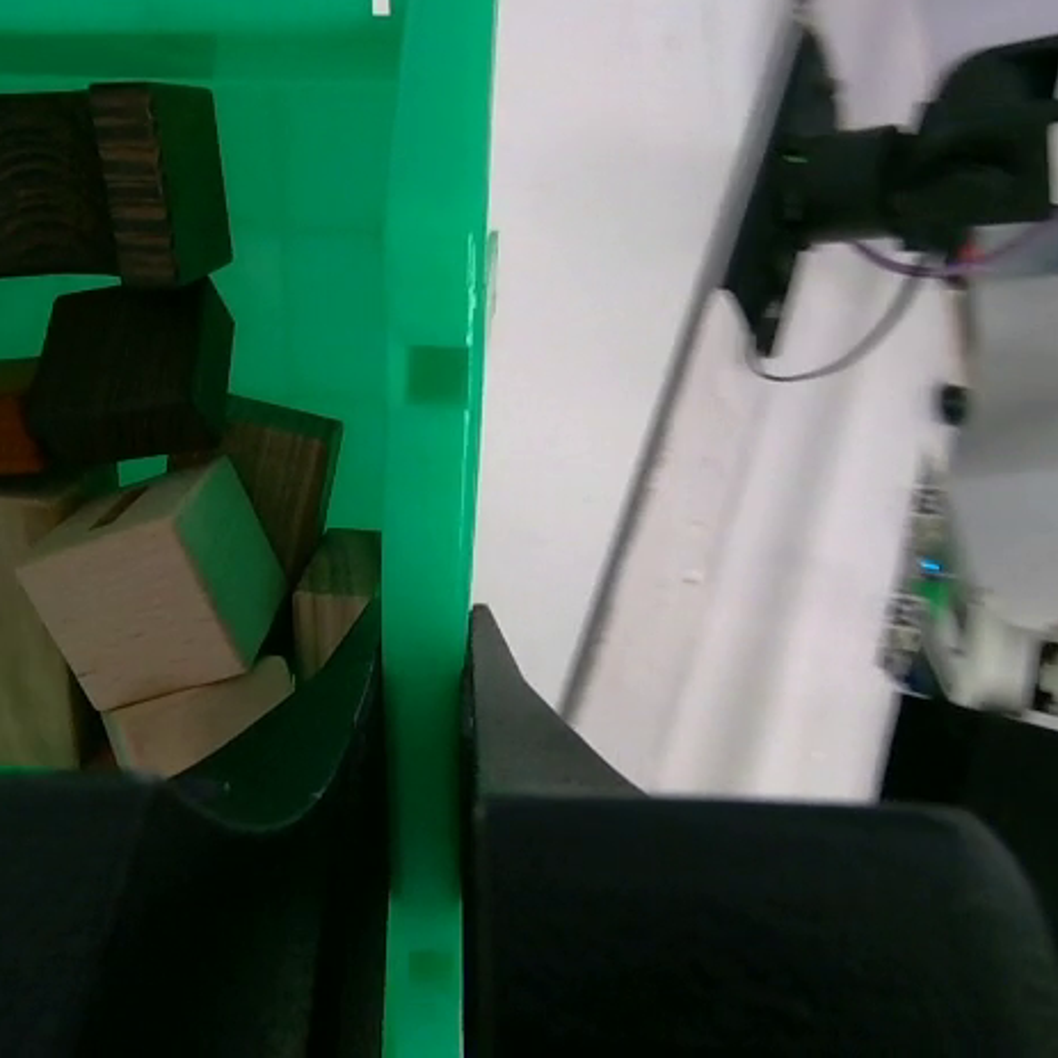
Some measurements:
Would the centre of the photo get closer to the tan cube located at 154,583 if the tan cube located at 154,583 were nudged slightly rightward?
Yes

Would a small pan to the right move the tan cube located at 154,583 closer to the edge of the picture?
Yes

